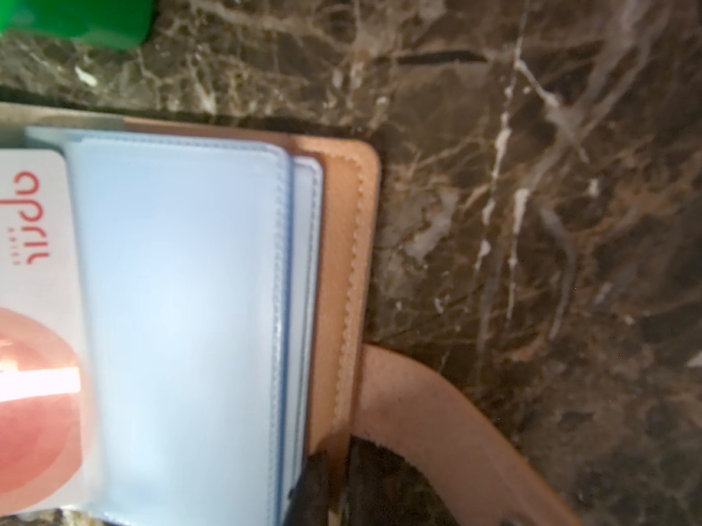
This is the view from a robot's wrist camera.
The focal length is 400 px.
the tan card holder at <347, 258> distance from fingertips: 1.9 inches
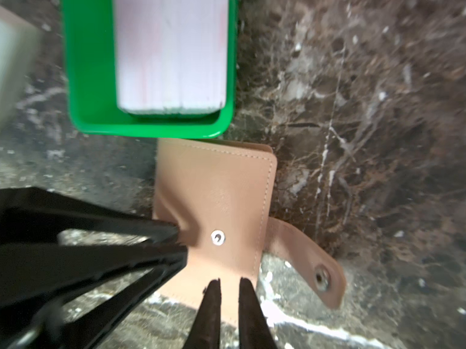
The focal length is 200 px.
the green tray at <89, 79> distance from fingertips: 5.0 inches
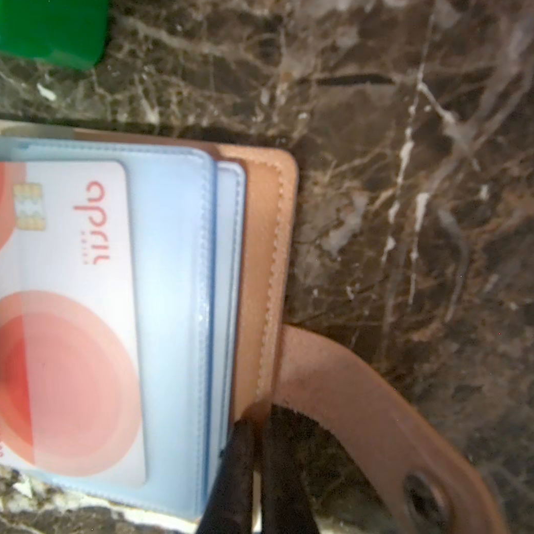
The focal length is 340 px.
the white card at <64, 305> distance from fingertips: 2.4 inches
